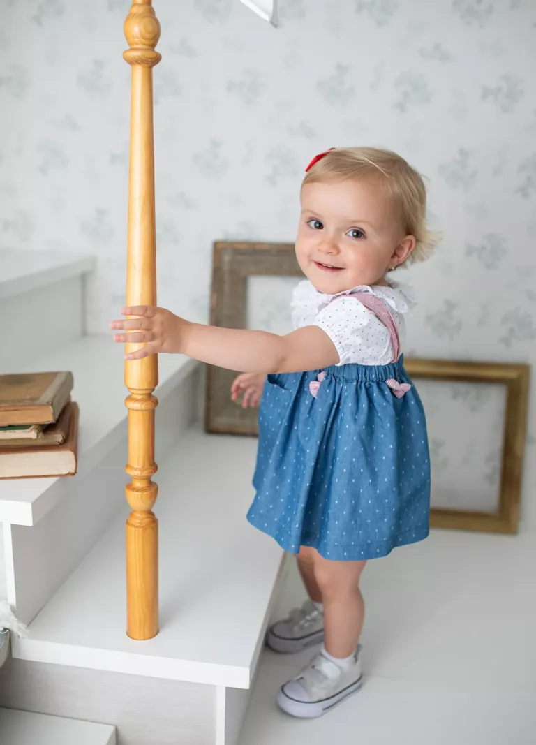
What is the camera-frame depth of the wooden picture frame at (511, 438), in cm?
175.2
